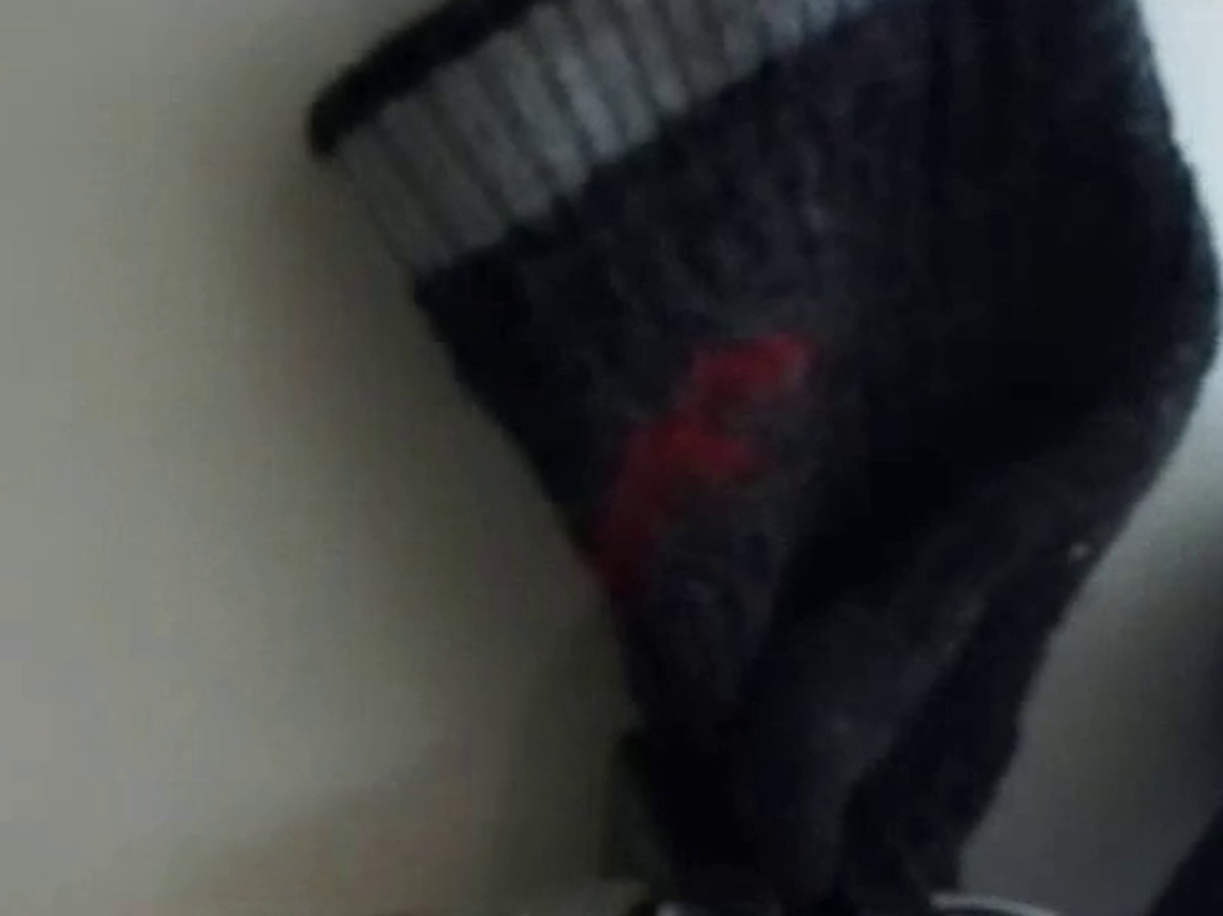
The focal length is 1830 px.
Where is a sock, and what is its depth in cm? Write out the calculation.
Position in the image: (760, 158)
Edge pixels: (556, 507), (1176, 149)
Apparent size = √((1176 − 556)² + (507 − 149)²) = 716 px
Physical size ≈ 5.8 cm
Distance from the camera = focal length × physical size / apparent size = 1830 × 5.8 / 716 = 14.8 cm
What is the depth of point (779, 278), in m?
0.145
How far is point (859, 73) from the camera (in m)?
0.143
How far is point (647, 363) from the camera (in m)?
0.144
